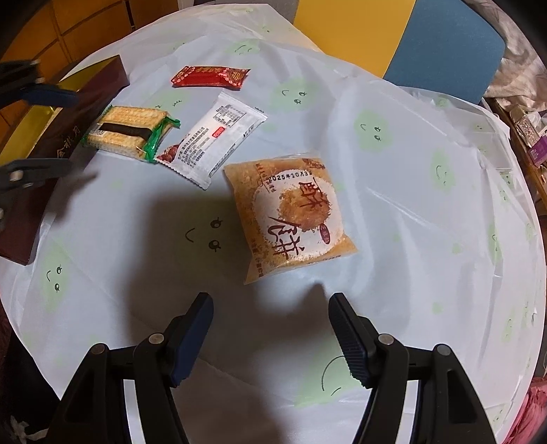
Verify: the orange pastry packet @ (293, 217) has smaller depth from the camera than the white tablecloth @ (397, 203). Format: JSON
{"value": true}
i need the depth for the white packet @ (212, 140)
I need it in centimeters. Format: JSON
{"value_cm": 15.0}
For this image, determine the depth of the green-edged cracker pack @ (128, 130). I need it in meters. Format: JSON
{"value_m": 0.140}
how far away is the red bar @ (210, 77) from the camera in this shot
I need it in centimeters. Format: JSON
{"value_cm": 18.0}
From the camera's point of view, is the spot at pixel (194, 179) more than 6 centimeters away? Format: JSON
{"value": true}
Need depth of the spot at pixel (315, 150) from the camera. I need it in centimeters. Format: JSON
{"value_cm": 16.8}
